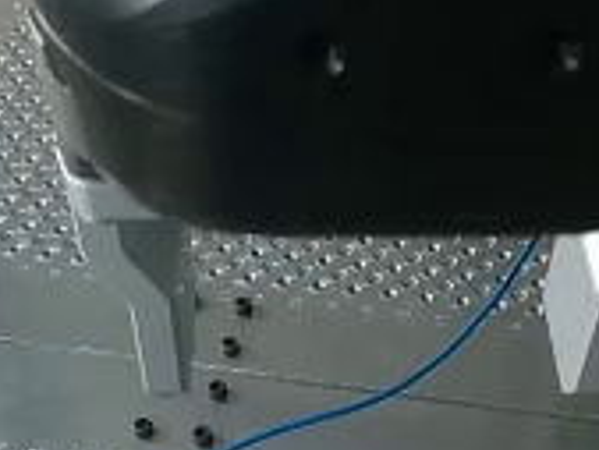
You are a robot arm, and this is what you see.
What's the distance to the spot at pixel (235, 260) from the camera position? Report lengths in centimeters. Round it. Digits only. 62
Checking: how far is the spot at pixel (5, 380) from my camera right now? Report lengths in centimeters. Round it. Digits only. 55
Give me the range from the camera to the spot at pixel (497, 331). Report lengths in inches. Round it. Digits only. 22
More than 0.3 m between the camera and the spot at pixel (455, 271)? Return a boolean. True
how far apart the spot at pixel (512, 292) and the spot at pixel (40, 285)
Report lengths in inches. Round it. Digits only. 10
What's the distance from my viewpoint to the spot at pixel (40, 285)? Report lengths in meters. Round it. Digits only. 0.60
